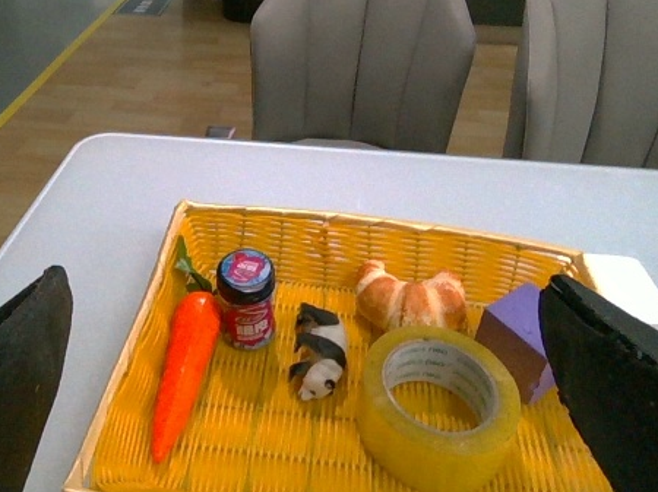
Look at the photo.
Input: Is the tape within 19 centimetres of the gripper's fingertips by straight-line distance? Answer in JSON.
Output: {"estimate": false}
Input: Reply with right or left: which side of the brown basket near (258, 448) is the tape on in the image? Answer in JSON.
Output: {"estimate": "right"}
Input: If the gripper moves 50 centimetres forward, will its fingertips undershoot the brown basket near (258, 448)? Answer in JSON.
Output: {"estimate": false}
